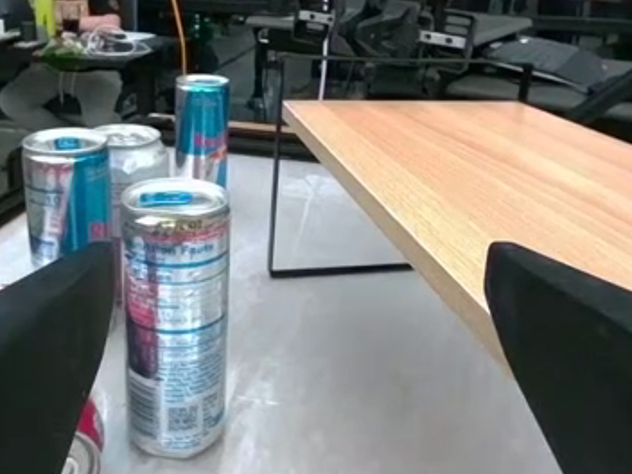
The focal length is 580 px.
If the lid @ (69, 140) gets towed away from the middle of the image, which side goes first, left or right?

left

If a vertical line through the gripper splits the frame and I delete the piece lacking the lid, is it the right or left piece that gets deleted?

right

